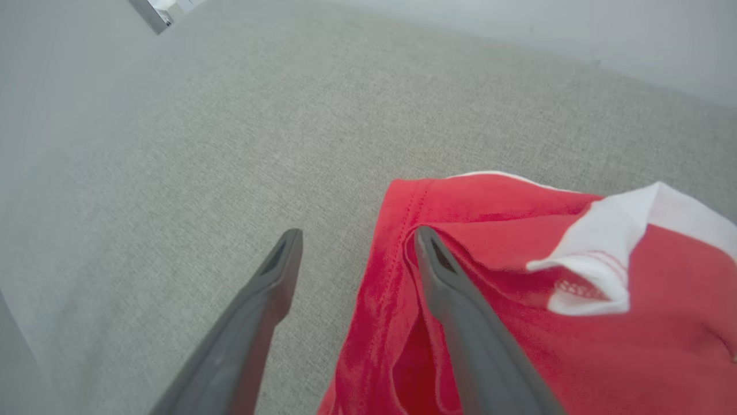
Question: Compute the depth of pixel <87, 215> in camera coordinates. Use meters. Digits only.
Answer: 0.264

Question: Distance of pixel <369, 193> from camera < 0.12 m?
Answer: No

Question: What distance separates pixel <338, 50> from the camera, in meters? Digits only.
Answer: 0.285

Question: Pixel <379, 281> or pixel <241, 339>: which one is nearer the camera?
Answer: pixel <241, 339>

